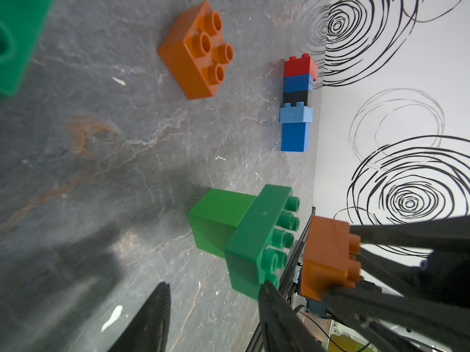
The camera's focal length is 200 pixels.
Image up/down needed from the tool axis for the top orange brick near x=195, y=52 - up
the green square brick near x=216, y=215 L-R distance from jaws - right by 2 mm
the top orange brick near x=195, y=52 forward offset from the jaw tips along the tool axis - 51 mm
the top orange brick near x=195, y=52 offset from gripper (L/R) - left by 9 mm
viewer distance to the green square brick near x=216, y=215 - 127 mm
